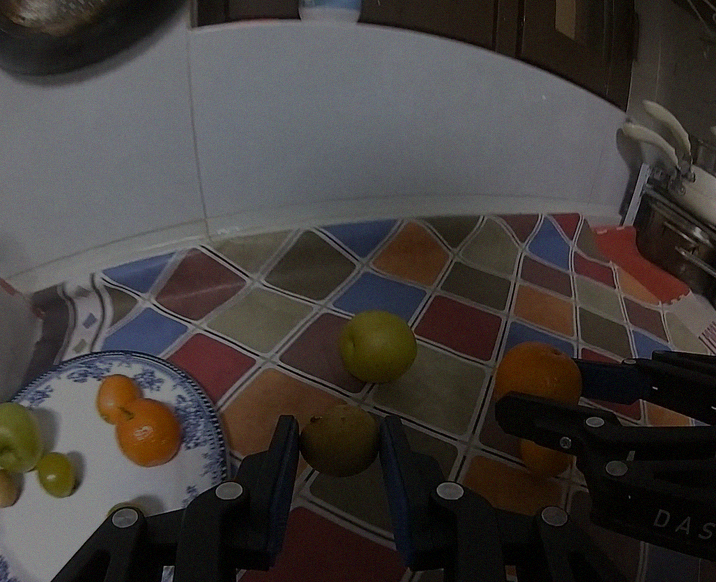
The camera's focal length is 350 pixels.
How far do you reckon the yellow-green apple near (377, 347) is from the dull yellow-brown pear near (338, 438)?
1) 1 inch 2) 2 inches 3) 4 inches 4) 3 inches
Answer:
3) 4 inches
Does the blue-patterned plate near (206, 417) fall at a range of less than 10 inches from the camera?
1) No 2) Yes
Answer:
2) Yes
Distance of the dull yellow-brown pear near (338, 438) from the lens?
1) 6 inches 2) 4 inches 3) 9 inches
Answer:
2) 4 inches
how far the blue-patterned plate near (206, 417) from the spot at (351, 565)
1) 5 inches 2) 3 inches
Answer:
1) 5 inches
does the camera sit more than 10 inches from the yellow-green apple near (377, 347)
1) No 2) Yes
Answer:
1) No
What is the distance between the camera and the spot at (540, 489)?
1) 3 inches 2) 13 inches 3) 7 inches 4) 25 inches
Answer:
3) 7 inches
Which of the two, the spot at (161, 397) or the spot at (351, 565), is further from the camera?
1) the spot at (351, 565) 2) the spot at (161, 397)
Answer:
2) the spot at (161, 397)
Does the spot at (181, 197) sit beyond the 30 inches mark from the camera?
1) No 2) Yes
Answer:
1) No
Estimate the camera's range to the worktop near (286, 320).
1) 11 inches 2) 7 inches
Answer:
1) 11 inches
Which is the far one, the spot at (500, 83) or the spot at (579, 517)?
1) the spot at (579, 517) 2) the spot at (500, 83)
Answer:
2) the spot at (500, 83)
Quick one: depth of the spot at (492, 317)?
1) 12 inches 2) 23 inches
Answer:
1) 12 inches
